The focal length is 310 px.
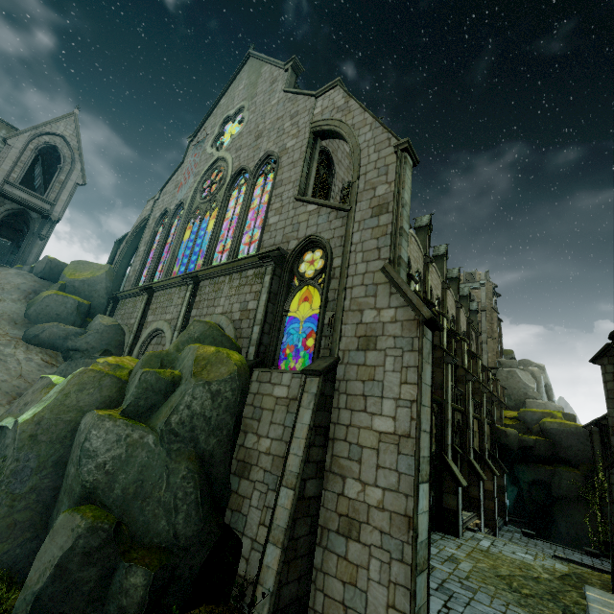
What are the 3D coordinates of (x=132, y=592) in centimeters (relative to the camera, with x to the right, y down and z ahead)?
(-341, 559, 601)

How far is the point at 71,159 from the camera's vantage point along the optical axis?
26.1 m

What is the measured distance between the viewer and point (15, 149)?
75.9 feet

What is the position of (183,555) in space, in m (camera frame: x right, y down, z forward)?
(-2.75, 5.56, 6.85)

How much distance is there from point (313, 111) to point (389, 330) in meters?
12.6

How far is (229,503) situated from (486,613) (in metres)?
8.29

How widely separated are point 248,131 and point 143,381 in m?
17.1

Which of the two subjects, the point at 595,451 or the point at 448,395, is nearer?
the point at 448,395

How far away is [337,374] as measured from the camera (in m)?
9.23

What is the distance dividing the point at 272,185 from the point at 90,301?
1522 cm

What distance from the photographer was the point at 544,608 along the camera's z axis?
9906mm

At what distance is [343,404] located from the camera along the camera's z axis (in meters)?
8.76

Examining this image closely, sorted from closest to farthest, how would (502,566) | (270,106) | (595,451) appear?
1. (502,566)
2. (270,106)
3. (595,451)

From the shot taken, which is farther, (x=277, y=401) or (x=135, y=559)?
(x=277, y=401)

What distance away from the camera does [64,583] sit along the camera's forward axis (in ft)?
19.1

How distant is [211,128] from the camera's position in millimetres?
24016

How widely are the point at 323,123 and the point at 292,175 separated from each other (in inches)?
109

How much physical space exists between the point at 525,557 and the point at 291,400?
1468cm

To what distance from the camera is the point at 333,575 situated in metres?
7.34

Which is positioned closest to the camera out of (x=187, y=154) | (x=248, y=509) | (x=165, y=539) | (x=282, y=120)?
(x=165, y=539)

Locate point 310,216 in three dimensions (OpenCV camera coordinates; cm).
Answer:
(14, -378, 1280)

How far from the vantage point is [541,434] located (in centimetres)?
3344

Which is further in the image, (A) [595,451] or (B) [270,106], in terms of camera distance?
(A) [595,451]
